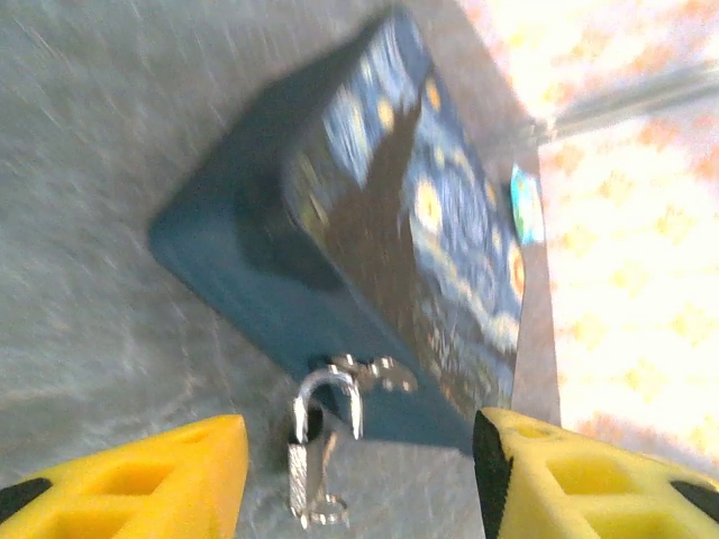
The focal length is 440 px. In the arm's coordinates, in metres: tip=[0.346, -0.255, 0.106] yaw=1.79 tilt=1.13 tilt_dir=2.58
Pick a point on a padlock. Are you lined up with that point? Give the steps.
Padlock: at (316, 505)
Going straight down, the gripper lands at: (130, 416)
Gap right in the picture ≈ 0.082 m
Gap up in the picture ≈ -0.043 m
Picture right, in the arm's axes = (cos(yaw), sin(yaw)) = (cos(1.79), sin(1.79)) = (-0.217, 0.976)
Picture up, in the arm's axes = (-sin(yaw), cos(yaw)) = (-0.976, -0.217)
Move = gap right × picture right + gap up × picture up = 0.082 × (-0.217, 0.976) + (-0.043) × (-0.976, -0.217) = (0.024, 0.089) m
Target = tip + move = (0.346, -0.255) + (0.024, 0.089) = (0.370, -0.166) m
Length of the move = √(0.024² + 0.089²) = 0.092 m
Lined up (within 0.02 m)? 0.092 ≥ 0.02, so no
